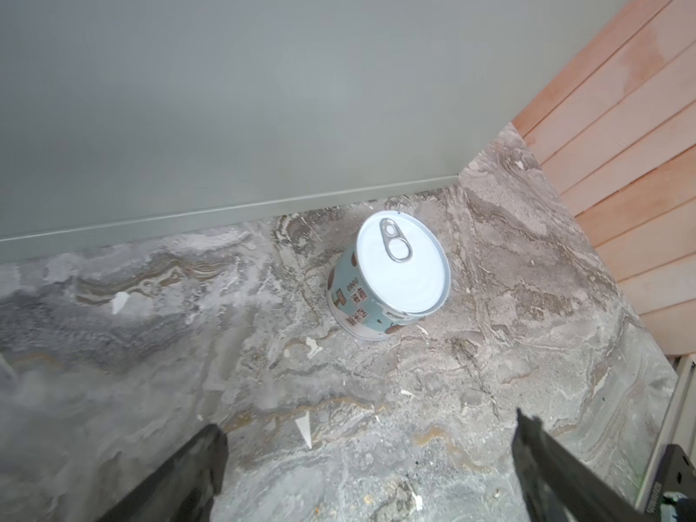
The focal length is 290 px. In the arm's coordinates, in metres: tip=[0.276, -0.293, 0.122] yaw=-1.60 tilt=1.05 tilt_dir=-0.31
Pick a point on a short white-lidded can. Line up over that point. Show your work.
Short white-lidded can: pixel (388, 285)
Spot straight below the gripper: (286, 445)
Offset right in the picture: about 0.041 m
Offset up in the picture: about 0.082 m
Picture right, in the arm's axes = (cos(yaw), sin(yaw)) = (cos(-1.60), sin(-1.60)) = (-0.029, -1.000)
Picture up, in the arm's axes = (-sin(yaw), cos(yaw)) = (1.000, -0.029)
Move = offset right * picture right + offset up * picture up = 0.041 * (-0.029, -1.000) + 0.082 * (1.000, -0.029) = (0.081, -0.043) m
Goal = tip + move = (0.276, -0.293) + (0.081, -0.043) = (0.357, -0.336) m
Length of the move = sqrt(0.081^2 + (-0.043)^2) = 0.092 m
Lined up already (within 0.02 m)? 0.092 >= 0.02, so no
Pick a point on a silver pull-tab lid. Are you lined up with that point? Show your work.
Silver pull-tab lid: pixel (391, 232)
Spot straight below the gripper: (286, 445)
Offset right in the picture: about 0.044 m
Offset up in the picture: about 0.121 m
Picture right, in the arm's axes = (cos(yaw), sin(yaw)) = (cos(-1.60), sin(-1.60)) = (-0.029, -1.000)
Picture up, in the arm's axes = (-sin(yaw), cos(yaw)) = (1.000, -0.029)
Move = offset right * picture right + offset up * picture up = 0.044 * (-0.029, -1.000) + 0.121 * (1.000, -0.029) = (0.120, -0.048) m
Goal = tip + move = (0.276, -0.293) + (0.120, -0.048) = (0.396, -0.341) m
Length of the move = sqrt(0.120^2 + (-0.048)^2) = 0.129 m
Lined up (within 0.02 m)? 0.129 >= 0.02, so no
